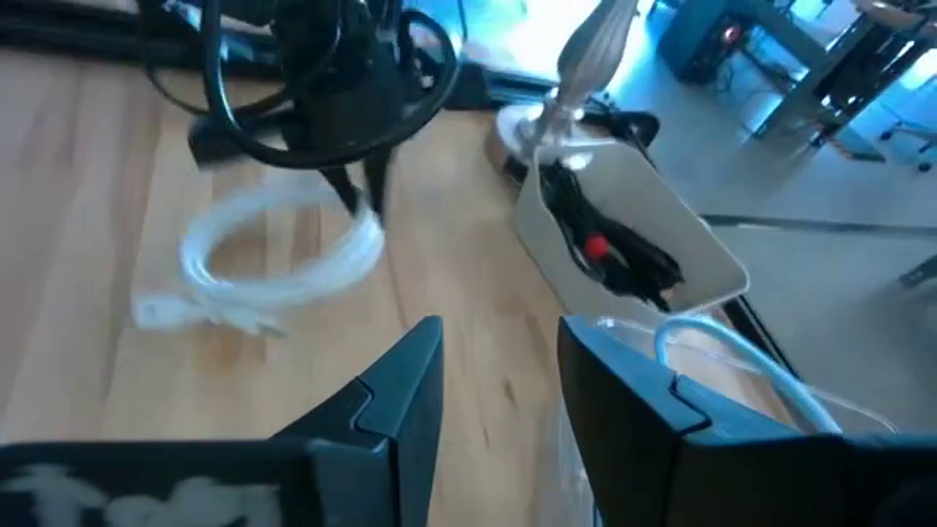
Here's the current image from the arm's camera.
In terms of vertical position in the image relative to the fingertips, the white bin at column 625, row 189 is further up.
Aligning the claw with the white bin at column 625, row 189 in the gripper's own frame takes 15.3 cm right and 4.9 cm down.
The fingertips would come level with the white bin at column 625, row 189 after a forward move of 39.1 cm.
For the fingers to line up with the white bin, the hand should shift 15.3 cm right.
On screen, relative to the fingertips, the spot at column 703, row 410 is lower.
